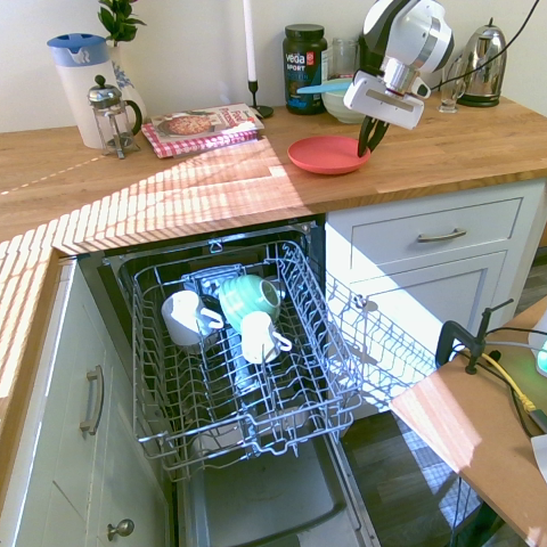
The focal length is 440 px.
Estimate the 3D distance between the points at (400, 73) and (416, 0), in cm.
19.7
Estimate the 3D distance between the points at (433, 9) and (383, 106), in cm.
20.9
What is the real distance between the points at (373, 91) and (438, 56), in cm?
16.6
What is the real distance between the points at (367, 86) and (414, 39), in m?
0.151
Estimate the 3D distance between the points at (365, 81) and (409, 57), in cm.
12.0
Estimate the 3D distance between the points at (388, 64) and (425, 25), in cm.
13.6
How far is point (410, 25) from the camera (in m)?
0.820
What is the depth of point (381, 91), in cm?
97.7
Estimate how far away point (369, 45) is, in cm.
85.1
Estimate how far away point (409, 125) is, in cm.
105.7
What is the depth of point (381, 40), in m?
0.830
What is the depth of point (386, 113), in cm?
101.3
